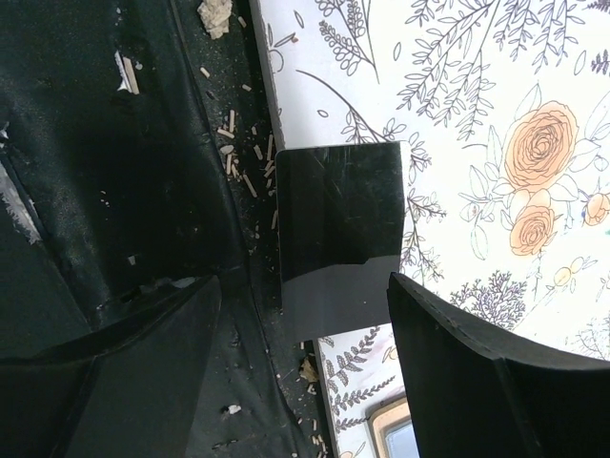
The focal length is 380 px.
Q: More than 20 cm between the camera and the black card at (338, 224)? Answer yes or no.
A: no
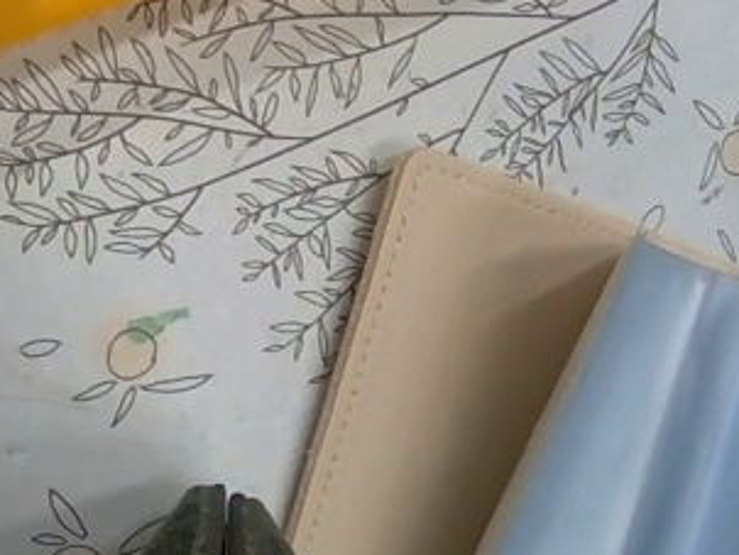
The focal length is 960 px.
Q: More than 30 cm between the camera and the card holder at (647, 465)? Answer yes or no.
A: no
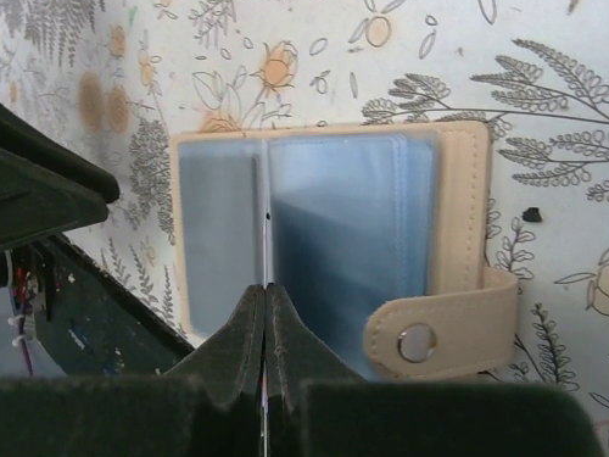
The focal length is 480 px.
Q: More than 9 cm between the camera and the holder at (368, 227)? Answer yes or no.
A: yes
